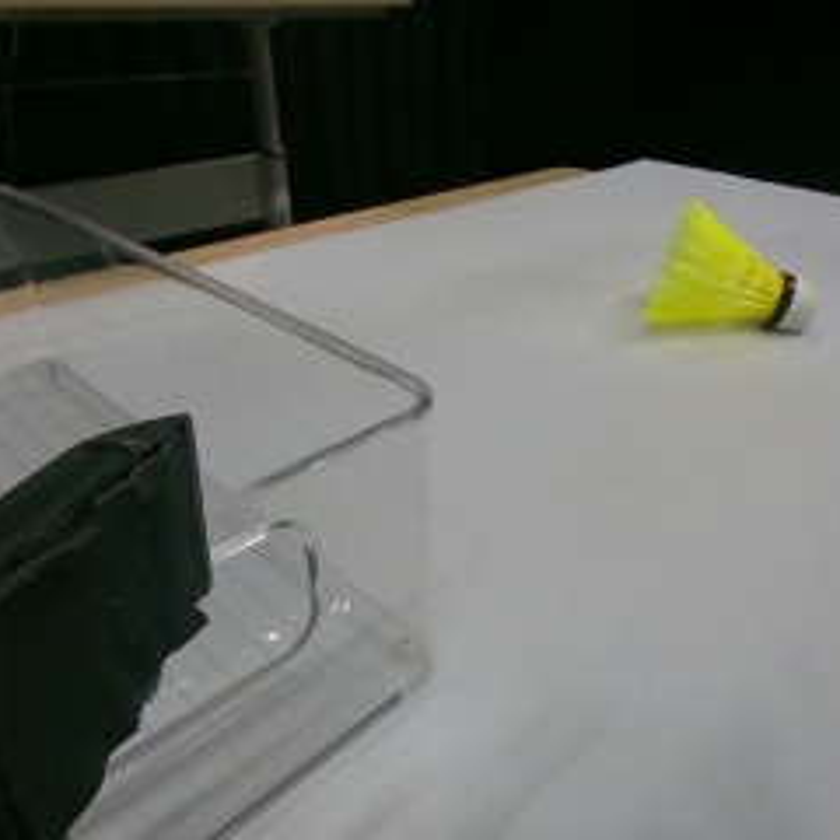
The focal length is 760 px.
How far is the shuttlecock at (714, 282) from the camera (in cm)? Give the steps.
Real span ≈ 8.2 cm
Edges: (661, 256), (805, 328)
Span in the image = √((805 − 661)² + (328 − 256)²) = 161 px
Distance from the camera = focal length × real span / span in the image = 760 × 8.2 / 161 = 38.7 cm
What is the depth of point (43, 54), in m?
1.290
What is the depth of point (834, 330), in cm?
38.6
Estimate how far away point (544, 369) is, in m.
0.341
